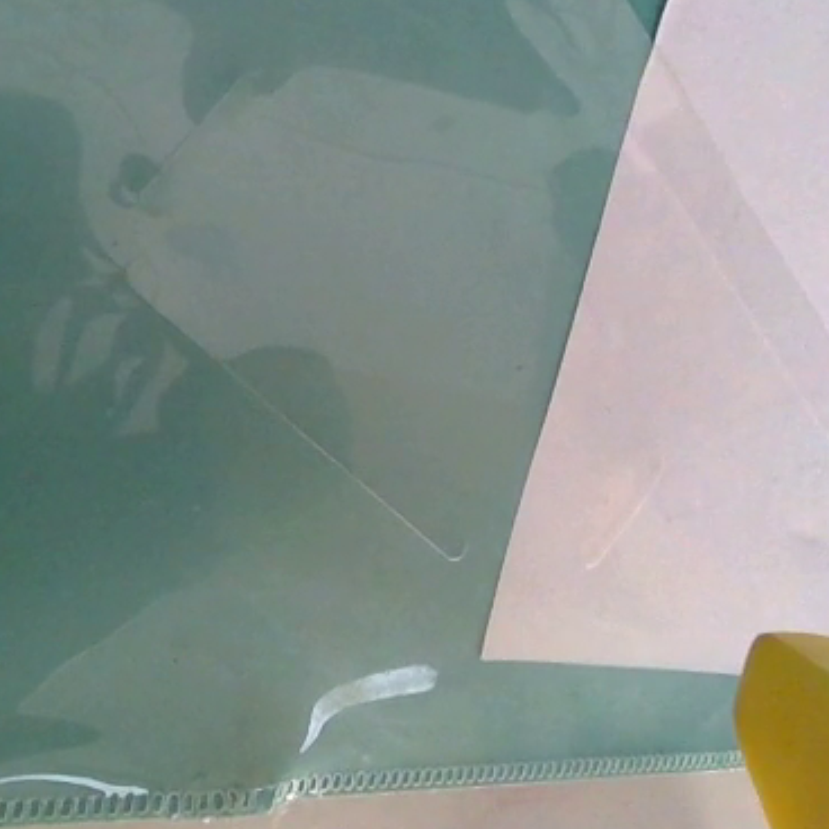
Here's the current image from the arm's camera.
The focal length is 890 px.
Suppose the planner flips the frame vertically. Which side, left or right, holds the paper at column 778, row 449?
(1) right (2) left
-> 1
If this image were displayed normally, would the part of the paper at column 778, row 449 show up on the left or right half?
(1) right (2) left
-> 1
